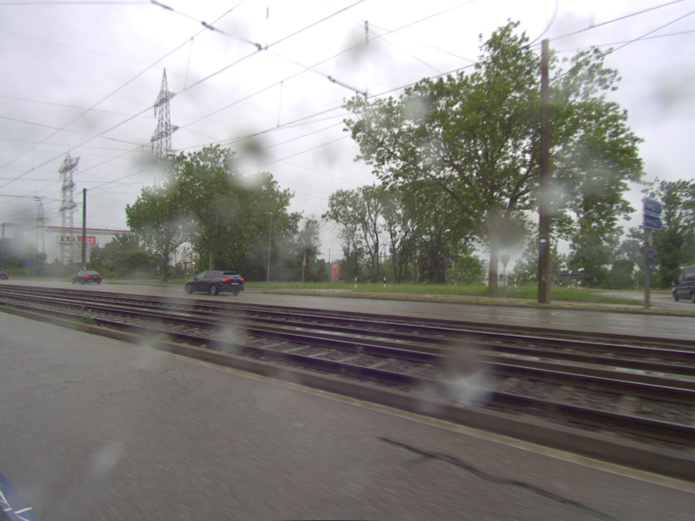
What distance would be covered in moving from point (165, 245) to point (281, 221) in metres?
13.4

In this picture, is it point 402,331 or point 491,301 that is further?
point 491,301

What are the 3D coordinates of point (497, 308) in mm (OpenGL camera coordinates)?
(6734, -2096, -19795)

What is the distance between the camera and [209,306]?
1773 centimetres

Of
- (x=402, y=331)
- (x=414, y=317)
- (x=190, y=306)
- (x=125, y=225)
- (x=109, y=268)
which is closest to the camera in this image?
(x=402, y=331)

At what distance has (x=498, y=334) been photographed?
1016 cm

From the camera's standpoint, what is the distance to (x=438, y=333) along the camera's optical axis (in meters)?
10.3

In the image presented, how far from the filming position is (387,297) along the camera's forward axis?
82.9 feet

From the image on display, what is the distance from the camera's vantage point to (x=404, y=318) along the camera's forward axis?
1372 cm

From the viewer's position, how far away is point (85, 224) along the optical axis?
182ft

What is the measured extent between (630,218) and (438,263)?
1671 inches

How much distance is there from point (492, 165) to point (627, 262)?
47.7 m

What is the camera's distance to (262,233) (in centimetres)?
4283

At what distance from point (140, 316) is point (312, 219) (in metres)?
51.1

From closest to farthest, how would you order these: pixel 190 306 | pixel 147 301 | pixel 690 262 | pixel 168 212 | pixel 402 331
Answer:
pixel 402 331, pixel 190 306, pixel 147 301, pixel 168 212, pixel 690 262

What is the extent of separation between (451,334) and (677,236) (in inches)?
2414

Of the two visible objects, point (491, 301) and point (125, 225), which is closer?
point (491, 301)

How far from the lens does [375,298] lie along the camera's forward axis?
24.8 m

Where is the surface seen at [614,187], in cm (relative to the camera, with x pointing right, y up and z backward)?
(1195, 318, -1988)

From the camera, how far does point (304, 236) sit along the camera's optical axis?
210 ft

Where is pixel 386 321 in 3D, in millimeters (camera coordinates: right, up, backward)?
(1093, -1674, -12331)

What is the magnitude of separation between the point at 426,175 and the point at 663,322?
13550 millimetres
